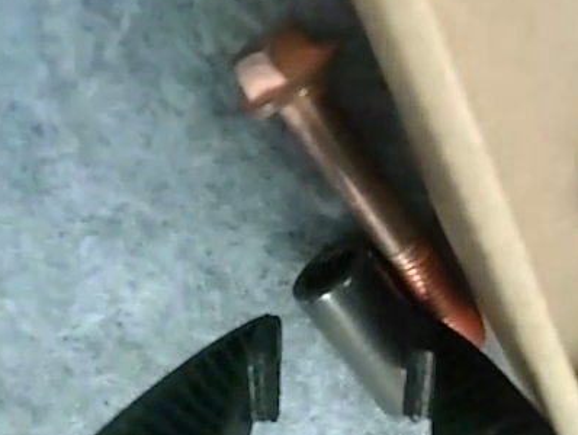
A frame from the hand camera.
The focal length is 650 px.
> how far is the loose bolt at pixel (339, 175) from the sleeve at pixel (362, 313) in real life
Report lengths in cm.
Roughly 2.5cm.
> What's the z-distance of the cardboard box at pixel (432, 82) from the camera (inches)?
Roughly 2.3in.
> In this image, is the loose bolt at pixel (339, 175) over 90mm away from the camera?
Yes.
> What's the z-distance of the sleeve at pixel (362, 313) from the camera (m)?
Roughly 0.113m.
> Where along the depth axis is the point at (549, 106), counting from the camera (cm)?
Roughly 11.0cm.
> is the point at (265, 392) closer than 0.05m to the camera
No.
